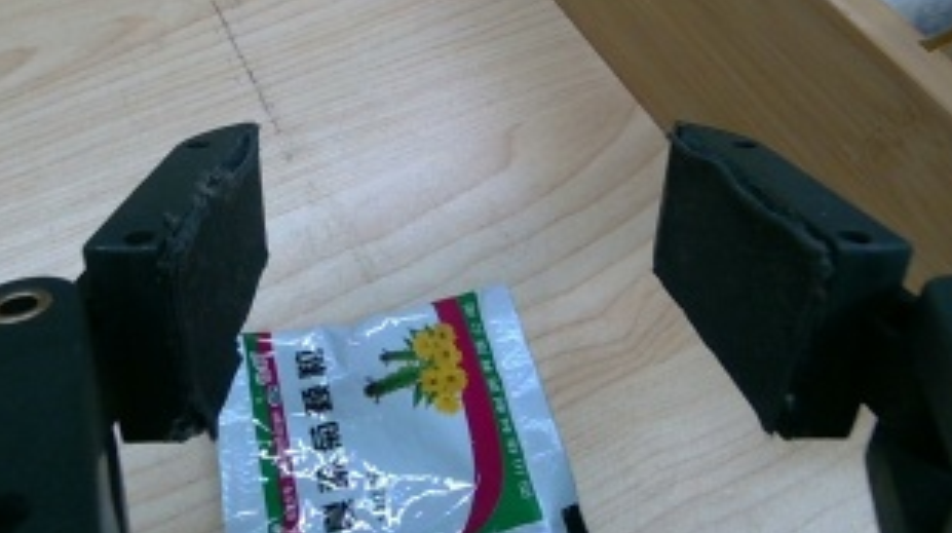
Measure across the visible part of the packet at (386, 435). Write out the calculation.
Actual size ≈ 8.1 cm
Edge pixels: (219, 452), (554, 419)
Size in pixels = √((554 − 219)² + (452 − 419)²) = 337 px
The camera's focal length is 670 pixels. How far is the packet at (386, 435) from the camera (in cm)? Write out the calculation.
Distance from the camera = focal length × actual size / size in pixels = 670 × 8.1 / 337 = 16.1 cm
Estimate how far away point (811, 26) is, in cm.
16.0
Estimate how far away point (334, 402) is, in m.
0.16
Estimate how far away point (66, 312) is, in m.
0.07
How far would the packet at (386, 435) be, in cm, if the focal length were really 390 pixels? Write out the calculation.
Distance from the camera = focal length × actual size / size in pixels = 390 × 8.1 / 337 = 9.4 cm
